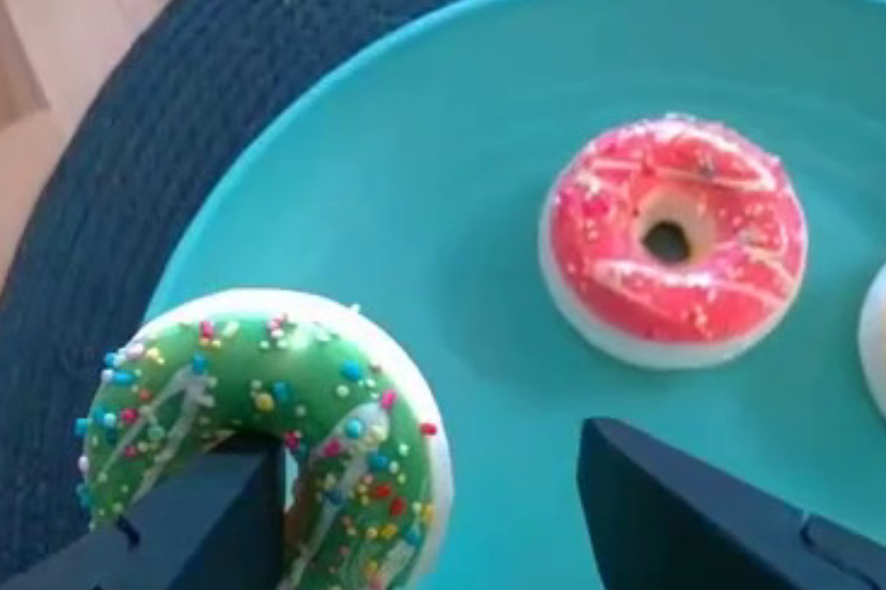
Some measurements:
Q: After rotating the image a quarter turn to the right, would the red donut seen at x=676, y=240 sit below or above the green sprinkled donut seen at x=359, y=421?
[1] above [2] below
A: 2
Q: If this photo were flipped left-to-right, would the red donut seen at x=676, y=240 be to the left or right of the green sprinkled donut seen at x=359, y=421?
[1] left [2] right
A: 1
